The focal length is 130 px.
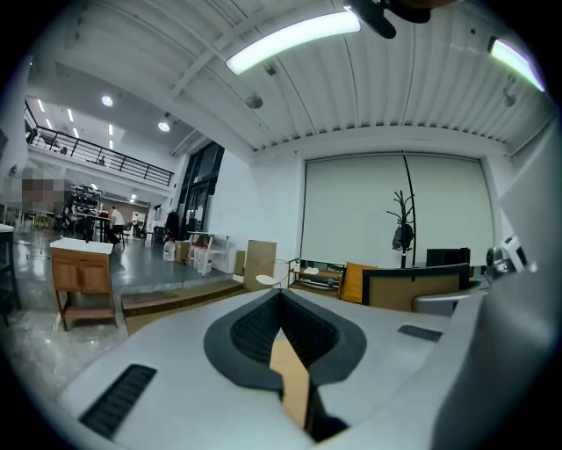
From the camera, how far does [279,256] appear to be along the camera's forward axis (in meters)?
2.17

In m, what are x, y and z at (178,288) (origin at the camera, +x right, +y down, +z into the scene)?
(-1.427, 0.916, 1.510)

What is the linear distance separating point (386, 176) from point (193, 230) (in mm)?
5452

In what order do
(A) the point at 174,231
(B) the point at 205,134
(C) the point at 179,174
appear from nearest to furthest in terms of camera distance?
1. (B) the point at 205,134
2. (A) the point at 174,231
3. (C) the point at 179,174

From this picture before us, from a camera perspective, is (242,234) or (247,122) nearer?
(247,122)

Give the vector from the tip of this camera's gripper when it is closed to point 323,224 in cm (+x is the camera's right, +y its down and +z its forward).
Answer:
(71.6, -4.7, 201.0)

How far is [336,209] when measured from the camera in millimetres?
2055

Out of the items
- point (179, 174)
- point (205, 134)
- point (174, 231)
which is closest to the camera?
point (205, 134)

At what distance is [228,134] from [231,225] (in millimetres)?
1844

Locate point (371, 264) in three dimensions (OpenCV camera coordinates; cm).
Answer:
(134.0, 59.3, 166.1)

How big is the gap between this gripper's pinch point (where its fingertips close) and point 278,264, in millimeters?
2139

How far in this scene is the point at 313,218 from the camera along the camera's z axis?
2215 mm

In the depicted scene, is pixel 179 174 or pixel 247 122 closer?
pixel 247 122

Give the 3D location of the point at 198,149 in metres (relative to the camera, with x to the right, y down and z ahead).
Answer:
(-3.575, -3.305, 4.928)

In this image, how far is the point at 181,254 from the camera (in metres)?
2.58

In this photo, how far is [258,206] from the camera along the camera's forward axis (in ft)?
8.41

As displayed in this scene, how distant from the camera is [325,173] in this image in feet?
7.36

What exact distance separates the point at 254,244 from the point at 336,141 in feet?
7.63

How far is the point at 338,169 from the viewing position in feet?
7.01

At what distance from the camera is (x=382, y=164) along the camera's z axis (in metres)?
1.77

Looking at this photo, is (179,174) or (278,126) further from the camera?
(179,174)

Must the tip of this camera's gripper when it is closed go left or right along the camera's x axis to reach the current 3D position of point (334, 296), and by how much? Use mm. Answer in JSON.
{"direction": "right", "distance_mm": 639}

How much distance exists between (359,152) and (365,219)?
120.6 cm

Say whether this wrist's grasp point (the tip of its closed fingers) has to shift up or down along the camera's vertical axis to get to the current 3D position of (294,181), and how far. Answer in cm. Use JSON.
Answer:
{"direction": "up", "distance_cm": 80.8}

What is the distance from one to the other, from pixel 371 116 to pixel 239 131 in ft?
7.39

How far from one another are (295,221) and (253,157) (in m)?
1.77

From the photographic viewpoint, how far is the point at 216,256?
262.2cm
